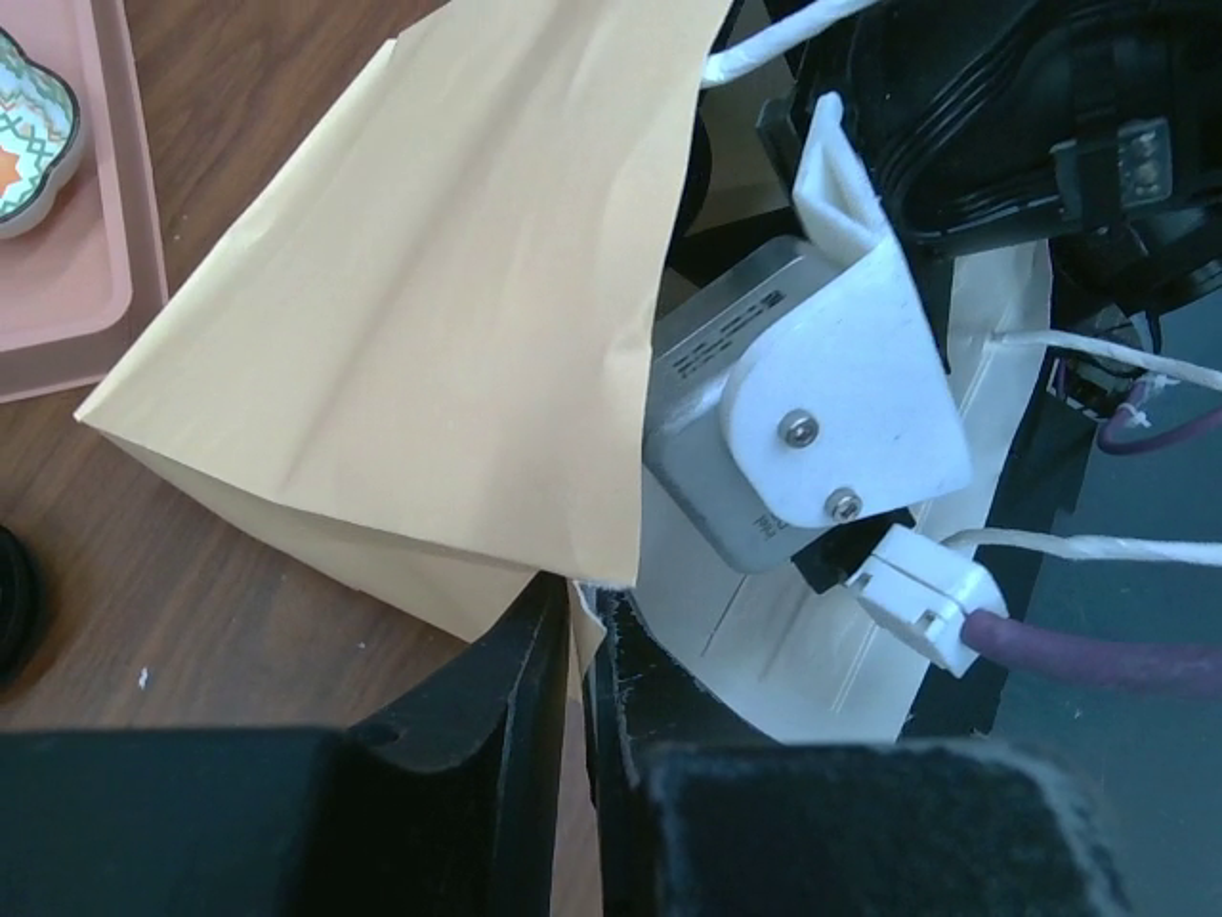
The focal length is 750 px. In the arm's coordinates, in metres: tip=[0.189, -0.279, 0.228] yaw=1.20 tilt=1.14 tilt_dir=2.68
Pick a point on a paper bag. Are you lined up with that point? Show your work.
Paper bag: at (510, 209)
Spot straight below the gripper: (582, 587)
Offset right in the image ≈ -0.019 m
Offset up in the image ≈ 0.056 m
Image right, in the arm's axes = (cos(yaw), sin(yaw)) = (cos(1.20), sin(1.20)) = (0.362, 0.932)
Image up, in the arm's axes = (-sin(yaw), cos(yaw)) = (-0.932, 0.362)
Move = offset right * image right + offset up * image up = -0.019 * (0.362, 0.932) + 0.056 * (-0.932, 0.362) = (-0.059, 0.003) m
New position = tip + move = (0.189, -0.279) + (-0.059, 0.003) = (0.130, -0.276) m
Distance to move = sqrt((-0.059)^2 + 0.003^2) = 0.059 m
Lined up (within 0.02 m)? 0.059 >= 0.02, so no
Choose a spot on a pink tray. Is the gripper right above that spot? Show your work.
Pink tray: at (83, 277)
Spot straight below the gripper: (582, 587)
Offset right in the image ≈ -0.200 m
Offset up in the image ≈ 0.156 m
Image right, in the arm's axes = (cos(yaw), sin(yaw)) = (cos(1.20), sin(1.20)) = (0.362, 0.932)
Image up, in the arm's axes = (-sin(yaw), cos(yaw)) = (-0.932, 0.362)
Move = offset right * image right + offset up * image up = -0.200 * (0.362, 0.932) + 0.156 * (-0.932, 0.362) = (-0.218, -0.130) m
New position = tip + move = (0.189, -0.279) + (-0.218, -0.130) = (-0.029, -0.409) m
Distance to move = sqrt((-0.218)^2 + (-0.130)^2) = 0.254 m
Lined up (within 0.02 m)? 0.254 >= 0.02, so no
